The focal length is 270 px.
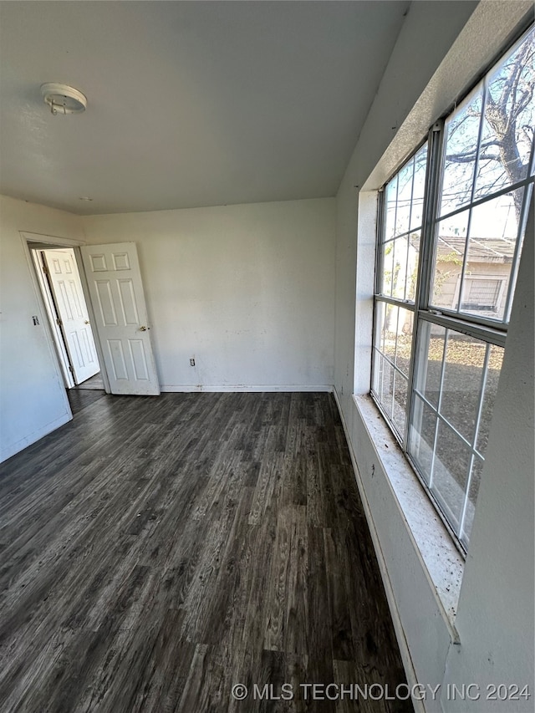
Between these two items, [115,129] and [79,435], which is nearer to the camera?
[115,129]

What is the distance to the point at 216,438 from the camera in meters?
2.75

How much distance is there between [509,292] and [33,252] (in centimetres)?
441

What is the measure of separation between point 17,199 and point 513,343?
13.0 ft

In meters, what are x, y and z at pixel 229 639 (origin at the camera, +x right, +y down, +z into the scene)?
(-0.16, 1.22, 1.18)

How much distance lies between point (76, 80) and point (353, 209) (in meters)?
1.74

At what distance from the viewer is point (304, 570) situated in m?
1.44

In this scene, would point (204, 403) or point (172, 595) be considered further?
point (204, 403)

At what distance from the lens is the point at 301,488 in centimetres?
200

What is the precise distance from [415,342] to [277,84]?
139cm

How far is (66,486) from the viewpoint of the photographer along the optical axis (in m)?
2.18

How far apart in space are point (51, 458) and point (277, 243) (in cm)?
329

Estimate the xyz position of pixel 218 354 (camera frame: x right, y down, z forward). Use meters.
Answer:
(-0.68, -0.02, 3.82)

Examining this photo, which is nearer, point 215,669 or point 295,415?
point 215,669

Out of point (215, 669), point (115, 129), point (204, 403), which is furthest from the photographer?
point (204, 403)

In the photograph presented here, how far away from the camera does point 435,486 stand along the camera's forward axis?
116 centimetres

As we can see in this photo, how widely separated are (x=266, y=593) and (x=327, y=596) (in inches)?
11.6

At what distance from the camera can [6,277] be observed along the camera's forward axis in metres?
2.65

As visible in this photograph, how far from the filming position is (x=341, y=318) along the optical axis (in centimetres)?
282

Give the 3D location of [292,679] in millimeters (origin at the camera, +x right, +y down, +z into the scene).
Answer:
(98, 1245, 1049)

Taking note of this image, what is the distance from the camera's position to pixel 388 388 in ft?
5.85

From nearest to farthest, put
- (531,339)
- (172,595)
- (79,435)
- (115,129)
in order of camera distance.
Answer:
1. (531,339)
2. (172,595)
3. (115,129)
4. (79,435)

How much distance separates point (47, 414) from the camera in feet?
9.88
